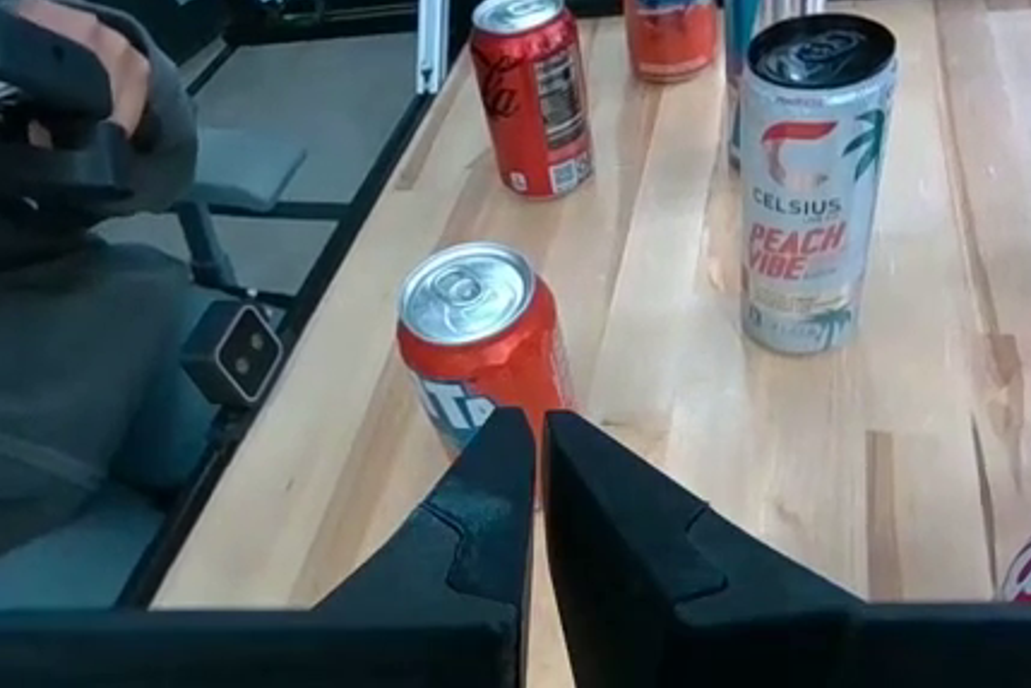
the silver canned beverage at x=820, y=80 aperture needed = 5 centimeters
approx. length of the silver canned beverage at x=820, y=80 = 16 centimeters
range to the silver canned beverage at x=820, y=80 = 29 centimeters
